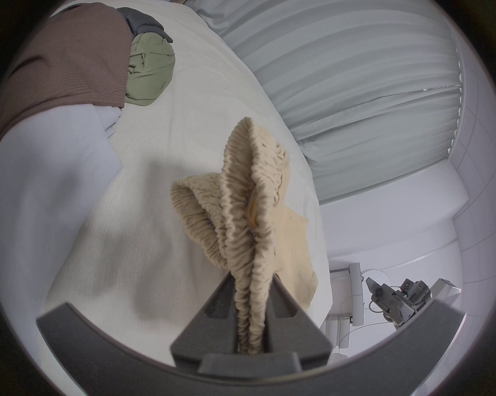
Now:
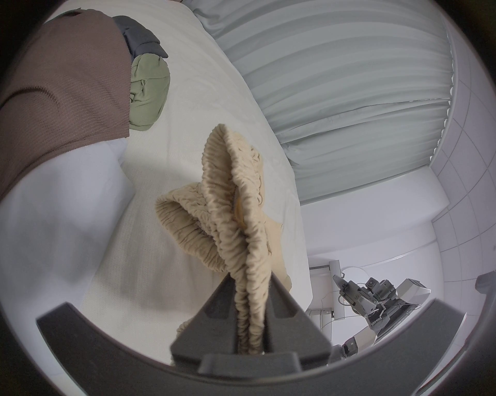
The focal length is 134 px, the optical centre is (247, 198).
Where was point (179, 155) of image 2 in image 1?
[184, 134]
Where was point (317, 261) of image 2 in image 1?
[336, 264]
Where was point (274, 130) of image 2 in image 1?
[288, 126]
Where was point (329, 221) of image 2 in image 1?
[348, 222]
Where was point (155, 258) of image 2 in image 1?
[144, 256]
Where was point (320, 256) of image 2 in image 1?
[339, 258]
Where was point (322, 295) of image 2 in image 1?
[341, 300]
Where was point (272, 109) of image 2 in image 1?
[285, 105]
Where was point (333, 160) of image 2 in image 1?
[351, 156]
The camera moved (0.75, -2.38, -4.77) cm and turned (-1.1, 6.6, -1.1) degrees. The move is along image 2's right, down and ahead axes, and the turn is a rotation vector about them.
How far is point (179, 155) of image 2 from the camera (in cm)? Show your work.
In image 1: (184, 134)
Lens distortion: too large to triangulate
Depth by eye ~ 20.1 cm
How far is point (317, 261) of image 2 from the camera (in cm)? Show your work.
In image 1: (336, 264)
Lens distortion: too large to triangulate
Depth by eye ~ 210.0 cm
